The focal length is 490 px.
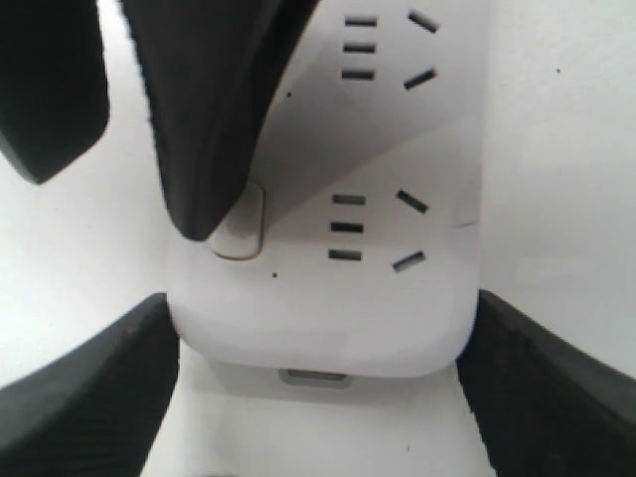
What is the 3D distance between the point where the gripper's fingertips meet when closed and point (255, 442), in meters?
0.038

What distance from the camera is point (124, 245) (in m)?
0.142

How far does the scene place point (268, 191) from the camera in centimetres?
11.3

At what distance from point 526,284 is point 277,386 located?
2.91 inches

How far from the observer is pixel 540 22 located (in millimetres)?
143

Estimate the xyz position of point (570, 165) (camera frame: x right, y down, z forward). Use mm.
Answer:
(71, -14, 138)

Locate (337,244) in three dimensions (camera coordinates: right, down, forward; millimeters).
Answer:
(5, 6, 110)

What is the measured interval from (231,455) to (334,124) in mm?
93

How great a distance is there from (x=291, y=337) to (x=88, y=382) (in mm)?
43

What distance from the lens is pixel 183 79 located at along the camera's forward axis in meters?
0.060

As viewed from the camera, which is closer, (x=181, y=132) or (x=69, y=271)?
(x=181, y=132)

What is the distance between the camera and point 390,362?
10.7 centimetres

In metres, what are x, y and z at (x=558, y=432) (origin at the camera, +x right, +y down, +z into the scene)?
(0.038, 0.034, 0.077)

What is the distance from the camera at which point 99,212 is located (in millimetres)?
143

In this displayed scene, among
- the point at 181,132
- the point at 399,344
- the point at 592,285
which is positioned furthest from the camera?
the point at 592,285

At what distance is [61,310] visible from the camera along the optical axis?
0.463 feet

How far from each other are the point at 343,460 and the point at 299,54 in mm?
106

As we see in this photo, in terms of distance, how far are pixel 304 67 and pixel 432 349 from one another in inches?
2.78

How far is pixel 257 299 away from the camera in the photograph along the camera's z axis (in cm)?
11.0

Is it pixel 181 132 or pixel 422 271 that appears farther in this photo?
pixel 422 271

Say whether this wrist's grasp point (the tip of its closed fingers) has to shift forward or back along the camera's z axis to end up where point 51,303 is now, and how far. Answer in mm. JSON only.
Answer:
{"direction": "forward", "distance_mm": 22}

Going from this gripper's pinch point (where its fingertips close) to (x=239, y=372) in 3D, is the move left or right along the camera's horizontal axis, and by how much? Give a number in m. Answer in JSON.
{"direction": "left", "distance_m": 0.023}

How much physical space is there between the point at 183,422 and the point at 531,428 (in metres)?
0.092

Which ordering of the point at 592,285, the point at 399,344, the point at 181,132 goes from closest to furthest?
the point at 181,132 < the point at 399,344 < the point at 592,285

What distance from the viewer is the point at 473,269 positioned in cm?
10.9

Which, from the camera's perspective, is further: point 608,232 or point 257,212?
point 608,232

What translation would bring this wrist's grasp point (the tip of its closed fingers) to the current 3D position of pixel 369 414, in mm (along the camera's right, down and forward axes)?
(13, 22, 14)
